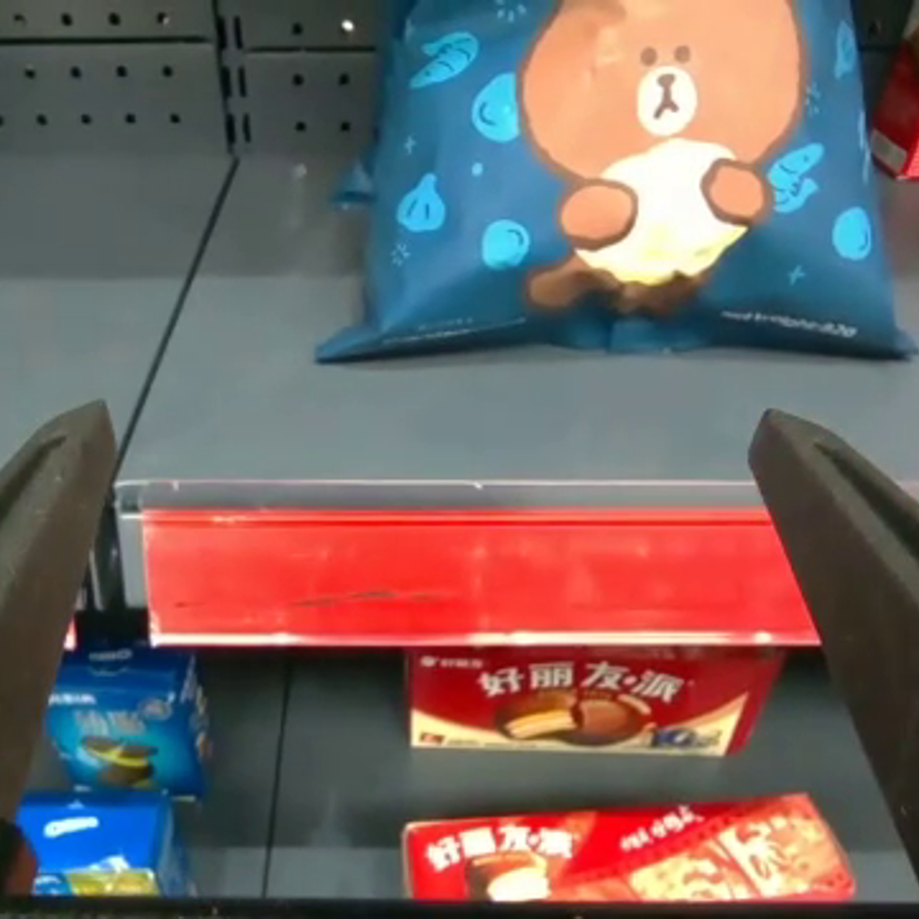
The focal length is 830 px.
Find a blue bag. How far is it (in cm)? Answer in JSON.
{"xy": [624, 208], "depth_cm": 26.6}
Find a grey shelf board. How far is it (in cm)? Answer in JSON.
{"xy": [363, 782], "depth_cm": 62.2}
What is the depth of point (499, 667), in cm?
58.5
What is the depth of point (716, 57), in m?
0.255
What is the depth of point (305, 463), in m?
0.253
